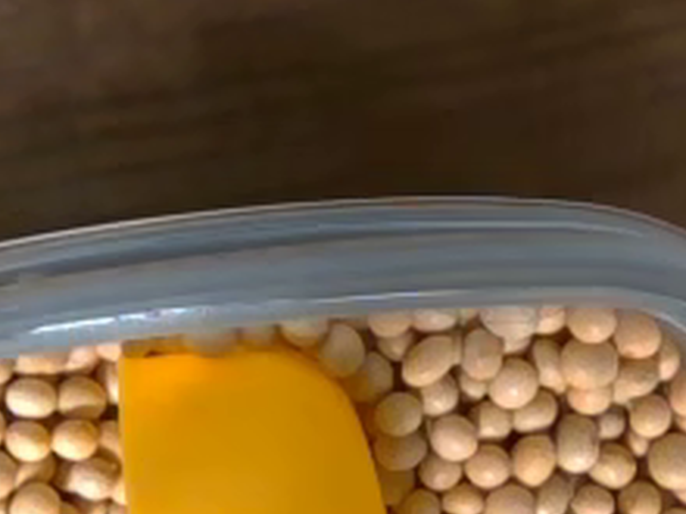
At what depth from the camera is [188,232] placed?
11.8 centimetres

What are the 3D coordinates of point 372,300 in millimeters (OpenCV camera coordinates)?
(3, 5, 117)

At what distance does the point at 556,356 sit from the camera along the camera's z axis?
0.442 ft

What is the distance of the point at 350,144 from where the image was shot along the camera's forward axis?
18.2 centimetres

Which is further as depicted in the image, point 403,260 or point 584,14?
point 584,14

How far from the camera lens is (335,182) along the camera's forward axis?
183 mm

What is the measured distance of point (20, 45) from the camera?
17.5cm

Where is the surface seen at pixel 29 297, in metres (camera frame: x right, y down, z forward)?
(-0.036, 0.005, 0.115)

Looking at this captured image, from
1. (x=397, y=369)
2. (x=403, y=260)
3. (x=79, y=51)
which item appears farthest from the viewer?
(x=79, y=51)

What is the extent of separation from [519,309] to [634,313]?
0.01 metres

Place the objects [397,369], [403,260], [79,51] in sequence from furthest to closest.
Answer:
1. [79,51]
2. [397,369]
3. [403,260]

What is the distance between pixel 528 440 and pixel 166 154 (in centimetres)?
8.3

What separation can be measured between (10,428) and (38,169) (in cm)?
6.0

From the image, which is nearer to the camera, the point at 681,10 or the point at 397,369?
the point at 397,369

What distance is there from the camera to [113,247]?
0.12 meters

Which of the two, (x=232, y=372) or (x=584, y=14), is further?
(x=584, y=14)

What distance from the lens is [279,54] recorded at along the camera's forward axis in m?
0.18

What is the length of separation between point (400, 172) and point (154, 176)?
4.4cm

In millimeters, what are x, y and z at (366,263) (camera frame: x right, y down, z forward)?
(3, 1, 116)

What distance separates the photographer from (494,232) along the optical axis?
0.12m

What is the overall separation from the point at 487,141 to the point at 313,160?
0.03m

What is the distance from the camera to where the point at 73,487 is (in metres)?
0.14

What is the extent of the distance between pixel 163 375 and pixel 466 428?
4.2 centimetres
